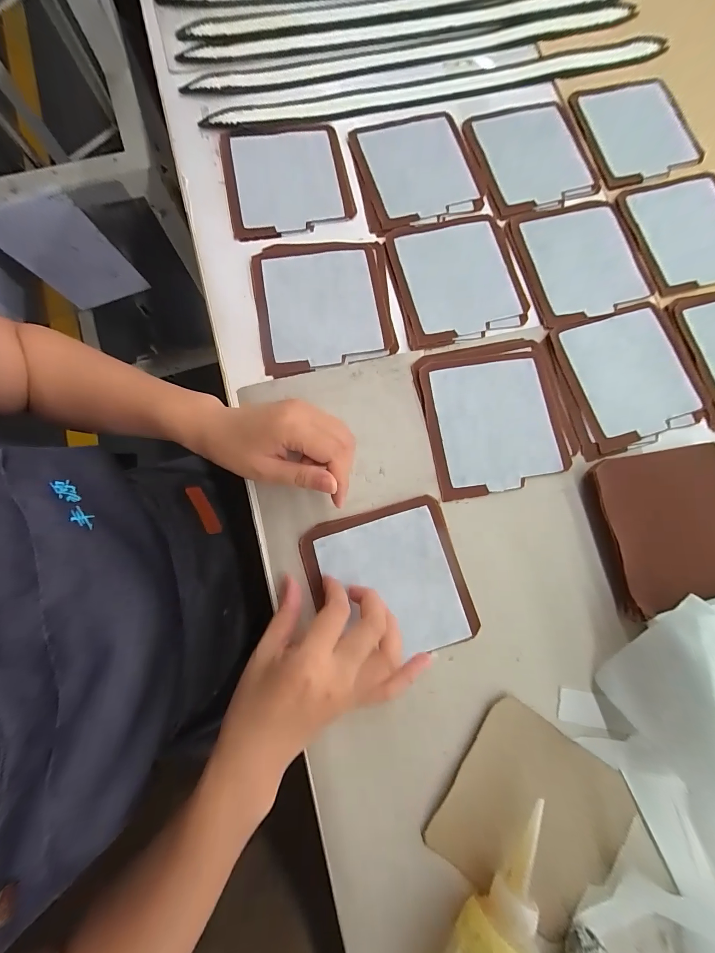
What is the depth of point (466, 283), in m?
0.35
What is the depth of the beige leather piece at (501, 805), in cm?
27.4
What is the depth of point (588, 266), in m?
0.36
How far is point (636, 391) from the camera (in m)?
0.34
